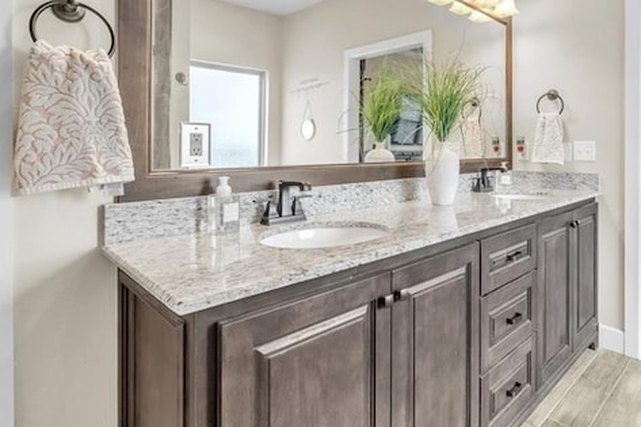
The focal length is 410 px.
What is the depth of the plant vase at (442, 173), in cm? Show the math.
Opposite edges: (442, 143), (442, 206)
Actual span ≈ 29.1 cm
Apparent span = 206 − 143 = 63 px
Distance from the camera = focal length × actual span ÷ apparent span = 410 × 29.1 ÷ 63 = 189.4 cm
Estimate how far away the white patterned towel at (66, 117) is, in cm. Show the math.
Opposite edges: (69, 46), (69, 189)
Actual span ≈ 33.6 cm
Apparent span = 189 − 46 = 143 px
Distance from the camera = focal length × actual span ÷ apparent span = 410 × 33.6 ÷ 143 = 96.3 cm
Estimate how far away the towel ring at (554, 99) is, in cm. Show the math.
Opposite edges: (535, 103), (564, 103)
Actual span ≈ 18.4 cm
Apparent span = 564 − 535 = 29 px
Distance from the camera = focal length × actual span ÷ apparent span = 410 × 18.4 ÷ 29 = 260.1 cm
